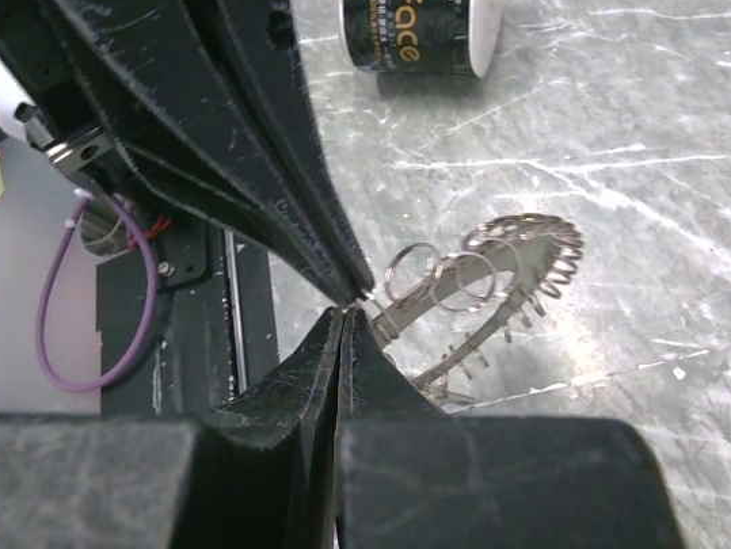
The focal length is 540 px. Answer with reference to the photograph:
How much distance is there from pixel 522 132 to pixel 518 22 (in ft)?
0.366

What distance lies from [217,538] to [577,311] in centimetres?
34.5

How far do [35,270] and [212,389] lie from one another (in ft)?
0.791

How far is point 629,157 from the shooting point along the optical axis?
0.374 metres

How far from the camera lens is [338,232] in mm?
147

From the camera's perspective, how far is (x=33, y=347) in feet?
1.555

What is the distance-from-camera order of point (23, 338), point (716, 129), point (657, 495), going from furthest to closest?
point (23, 338), point (716, 129), point (657, 495)

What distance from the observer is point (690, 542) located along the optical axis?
0.956ft

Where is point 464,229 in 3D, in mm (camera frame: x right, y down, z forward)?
(73, -33, 392)

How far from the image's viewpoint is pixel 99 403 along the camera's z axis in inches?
16.97

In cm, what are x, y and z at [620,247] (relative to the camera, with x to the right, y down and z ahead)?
(17.0, -1.8, 35.5)

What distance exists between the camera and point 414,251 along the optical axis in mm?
398

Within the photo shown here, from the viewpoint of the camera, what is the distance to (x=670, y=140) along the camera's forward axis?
1.211 ft

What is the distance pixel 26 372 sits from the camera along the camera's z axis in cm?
46.7

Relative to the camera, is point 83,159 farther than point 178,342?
No

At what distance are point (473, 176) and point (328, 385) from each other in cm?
33.8

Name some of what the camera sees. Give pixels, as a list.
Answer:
- keyring (490, 271)
